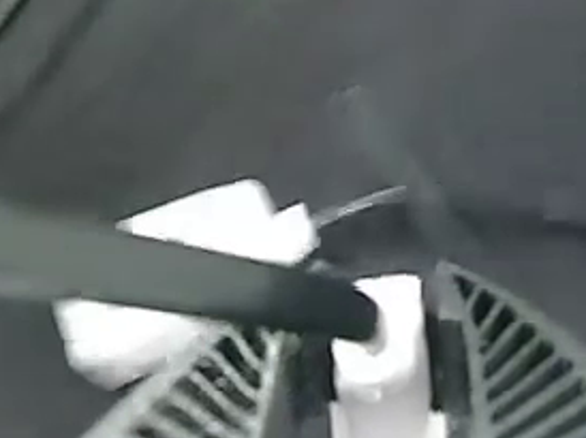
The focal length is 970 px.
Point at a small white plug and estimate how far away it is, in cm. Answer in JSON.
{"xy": [388, 392], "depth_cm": 11.8}
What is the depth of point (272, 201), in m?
0.245
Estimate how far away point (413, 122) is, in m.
0.254
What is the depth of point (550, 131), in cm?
25.1
